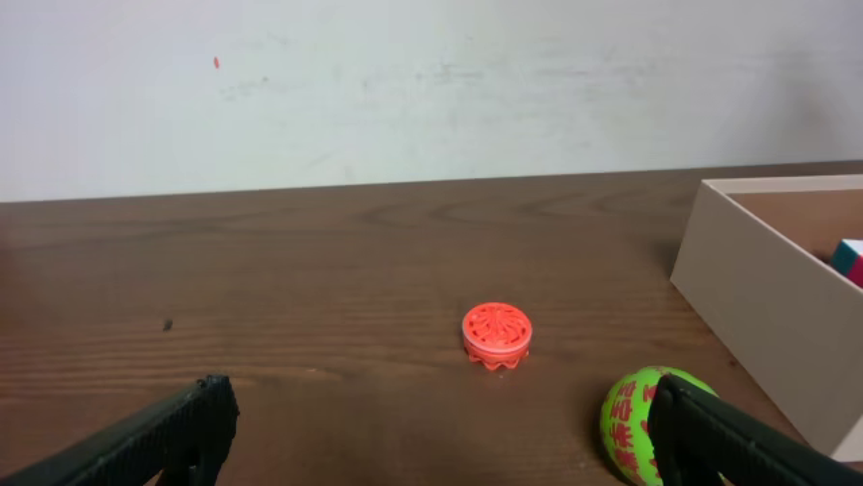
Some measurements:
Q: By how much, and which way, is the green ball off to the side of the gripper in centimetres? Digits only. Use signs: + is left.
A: -10.0
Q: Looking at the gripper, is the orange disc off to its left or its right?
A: right
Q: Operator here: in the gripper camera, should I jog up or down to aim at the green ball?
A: down
